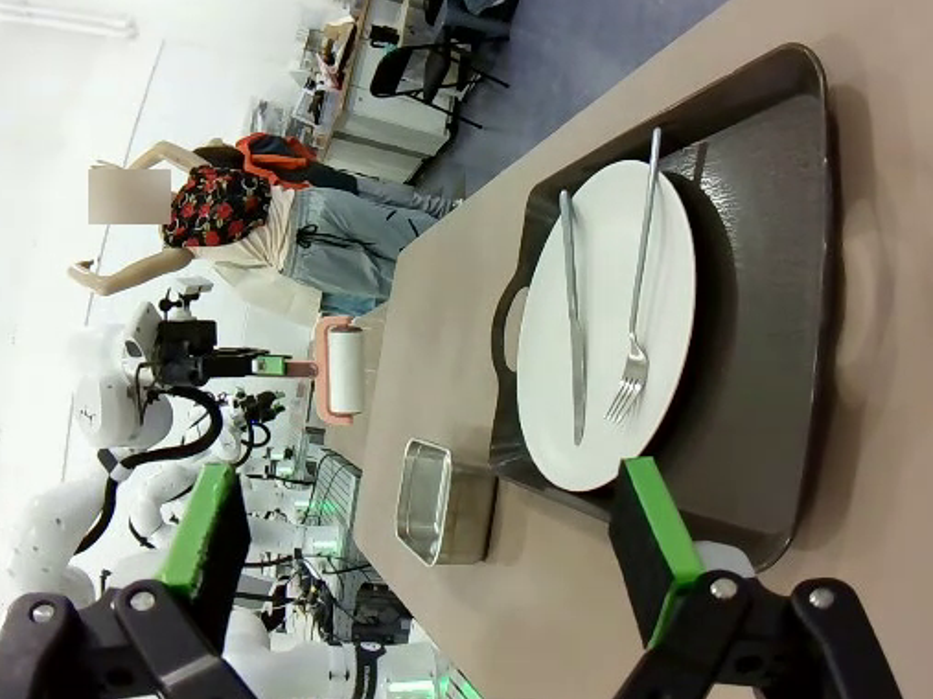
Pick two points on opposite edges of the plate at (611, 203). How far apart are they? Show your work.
Real size ≈ 25.3 cm
Edges: (574, 490), (639, 162)
Apparent size = √((639 - 574)² + (490 - 162)²) = 334 px
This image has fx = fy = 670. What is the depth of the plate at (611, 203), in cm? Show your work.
Depth = focal length · real size / apparent size = 670 · 25.3 / 334 = 50.8 cm
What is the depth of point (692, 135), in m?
0.441
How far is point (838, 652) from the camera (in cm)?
8.3
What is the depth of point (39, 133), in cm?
371.9
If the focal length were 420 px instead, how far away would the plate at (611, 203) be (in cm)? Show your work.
Depth = focal length · real size / apparent size = 420 · 25.3 / 334 = 31.8 cm
